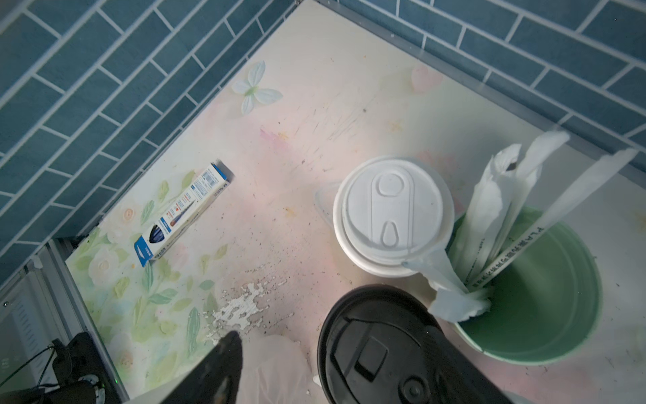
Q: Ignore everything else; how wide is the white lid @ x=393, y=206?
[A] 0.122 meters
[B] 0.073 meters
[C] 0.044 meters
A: [B] 0.073 meters
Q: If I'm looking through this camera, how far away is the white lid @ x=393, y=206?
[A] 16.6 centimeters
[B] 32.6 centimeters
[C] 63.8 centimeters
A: [A] 16.6 centimeters
